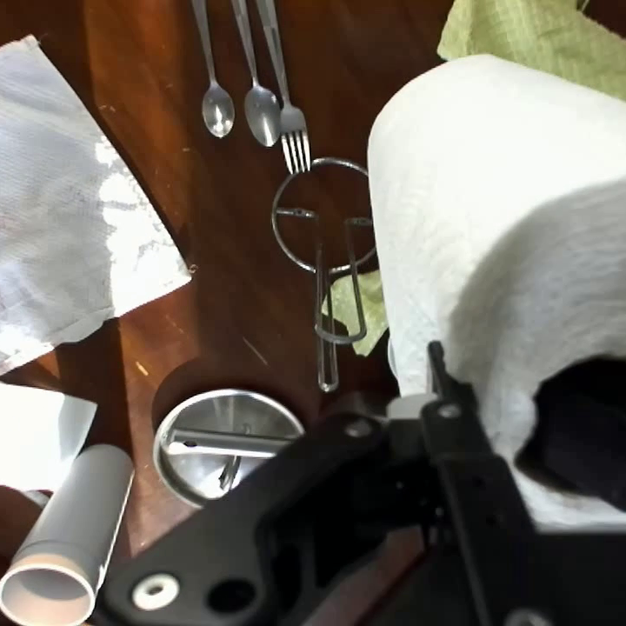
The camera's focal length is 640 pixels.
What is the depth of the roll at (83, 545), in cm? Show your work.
True span ~ 8.6 cm
Endpoints: (39, 518), (108, 560)
Apparent span = sqrt((108 - 39)**2 + (560 - 518)**2) = 81 px
Distance = focal length * true span / apparent span = 640 * 8.6 / 81 = 68.0 cm
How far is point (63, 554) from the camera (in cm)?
61.5
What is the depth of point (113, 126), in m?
0.619
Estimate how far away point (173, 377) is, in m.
0.749
